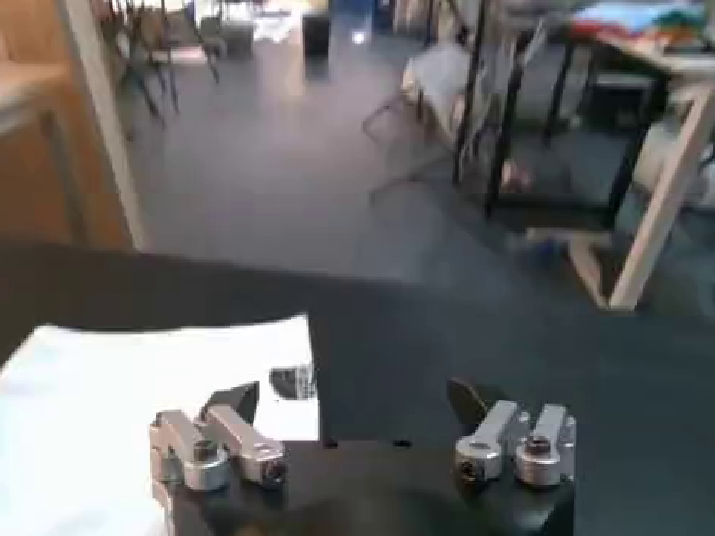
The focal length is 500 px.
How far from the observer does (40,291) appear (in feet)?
1.15

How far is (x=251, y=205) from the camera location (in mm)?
2226

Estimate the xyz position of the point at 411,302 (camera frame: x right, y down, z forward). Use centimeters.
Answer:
(3.7, 2.4, 35.7)

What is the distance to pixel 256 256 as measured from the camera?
1888 millimetres

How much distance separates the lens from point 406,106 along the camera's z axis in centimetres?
345.9

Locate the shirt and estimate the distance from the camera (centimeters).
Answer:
(97, 405), 26.9 centimeters

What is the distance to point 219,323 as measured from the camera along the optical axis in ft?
1.08

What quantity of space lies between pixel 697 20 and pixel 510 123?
2.201ft

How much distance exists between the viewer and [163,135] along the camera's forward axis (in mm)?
2912

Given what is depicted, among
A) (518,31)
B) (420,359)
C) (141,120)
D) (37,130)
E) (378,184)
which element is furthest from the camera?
(141,120)

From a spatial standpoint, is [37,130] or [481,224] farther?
[481,224]

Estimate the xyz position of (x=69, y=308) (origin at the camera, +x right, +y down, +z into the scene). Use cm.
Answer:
(-20.1, 2.8, 33.6)

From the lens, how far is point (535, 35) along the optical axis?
1.72m

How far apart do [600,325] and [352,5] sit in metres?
6.63

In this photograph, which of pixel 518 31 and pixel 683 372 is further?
pixel 518 31

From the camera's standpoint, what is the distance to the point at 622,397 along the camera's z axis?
293 millimetres

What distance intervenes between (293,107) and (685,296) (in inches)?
101.62

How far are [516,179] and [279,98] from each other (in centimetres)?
195.6
